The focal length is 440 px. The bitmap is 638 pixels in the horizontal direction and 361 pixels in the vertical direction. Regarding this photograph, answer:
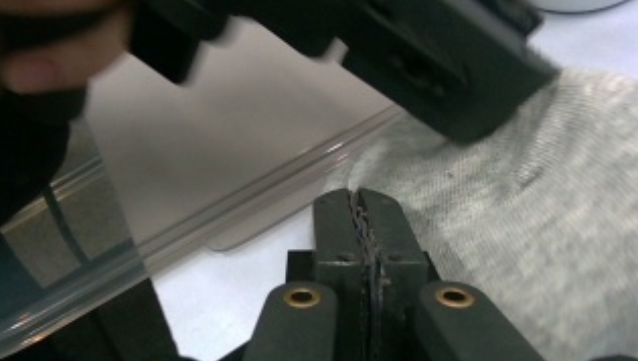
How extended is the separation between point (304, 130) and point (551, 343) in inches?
4.26

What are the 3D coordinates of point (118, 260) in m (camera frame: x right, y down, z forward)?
(-0.064, 0.026, 0.140)

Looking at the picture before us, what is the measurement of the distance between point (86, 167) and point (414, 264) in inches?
6.12

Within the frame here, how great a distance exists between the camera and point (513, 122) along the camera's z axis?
9.7cm

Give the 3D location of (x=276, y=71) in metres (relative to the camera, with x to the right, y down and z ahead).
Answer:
(-0.018, -0.047, 0.193)

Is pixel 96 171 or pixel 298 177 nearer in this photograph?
pixel 298 177

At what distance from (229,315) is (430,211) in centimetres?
6.6

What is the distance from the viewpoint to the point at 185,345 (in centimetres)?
12.0

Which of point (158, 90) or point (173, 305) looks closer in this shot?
point (173, 305)

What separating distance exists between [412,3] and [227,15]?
3.2 centimetres

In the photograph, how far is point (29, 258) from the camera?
5.86 inches

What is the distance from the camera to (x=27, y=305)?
0.14 m

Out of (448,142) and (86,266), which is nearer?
(448,142)

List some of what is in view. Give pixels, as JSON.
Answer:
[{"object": "grey sock", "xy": [596, 230]}]

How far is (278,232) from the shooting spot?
0.14m

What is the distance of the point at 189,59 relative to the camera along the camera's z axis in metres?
0.09

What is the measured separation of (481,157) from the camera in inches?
3.92

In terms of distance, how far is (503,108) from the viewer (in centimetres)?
8.9
